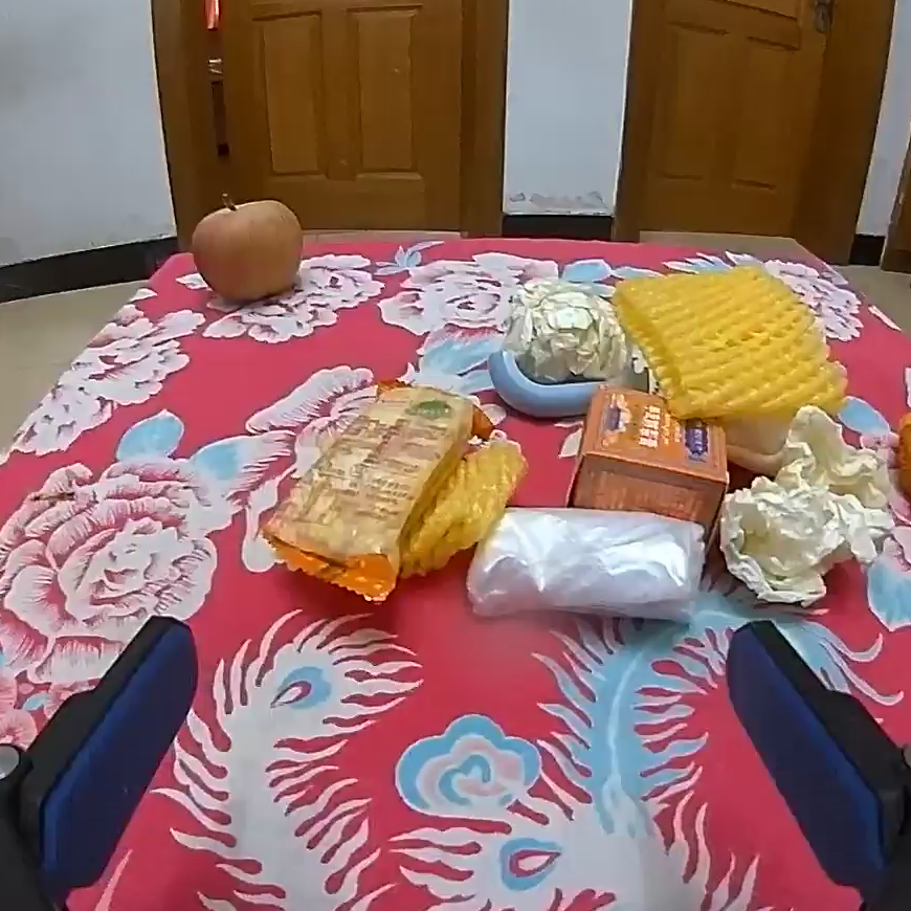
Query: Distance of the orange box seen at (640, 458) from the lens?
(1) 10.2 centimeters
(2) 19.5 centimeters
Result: 2
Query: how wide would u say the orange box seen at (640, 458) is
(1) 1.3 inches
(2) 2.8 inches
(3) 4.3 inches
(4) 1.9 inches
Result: 4
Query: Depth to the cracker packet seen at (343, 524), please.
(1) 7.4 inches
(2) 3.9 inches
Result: 1
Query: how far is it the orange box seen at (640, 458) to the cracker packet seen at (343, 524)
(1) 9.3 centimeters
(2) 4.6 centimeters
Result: 1
